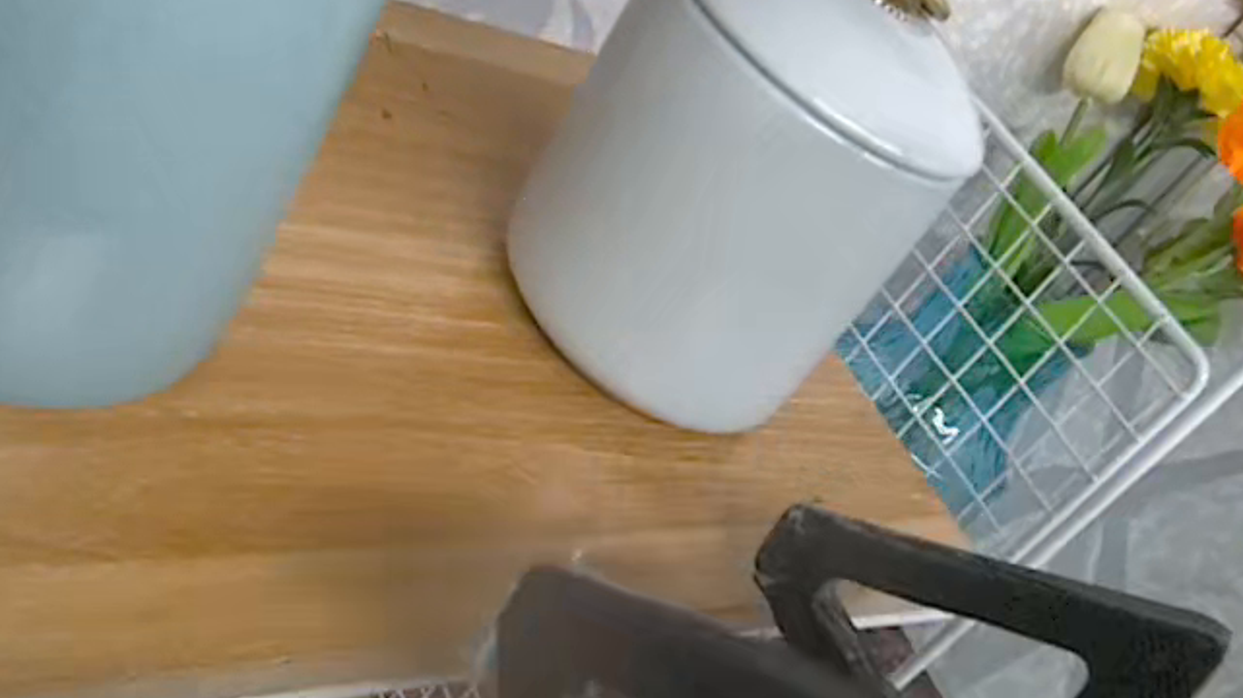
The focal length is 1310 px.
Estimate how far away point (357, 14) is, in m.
0.177
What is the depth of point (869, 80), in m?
0.241
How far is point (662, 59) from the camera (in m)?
0.247
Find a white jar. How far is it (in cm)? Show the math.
Pixel: (770, 136)
Edges: (603, 46), (888, 276)
Apparent size = sqrt((888 - 603)**2 + (276 - 46)**2) = 366 px
Physical size ~ 7.1 cm
Distance = focal length * physical size / apparent size = 1310 * 7.1 / 366 = 25.4 cm
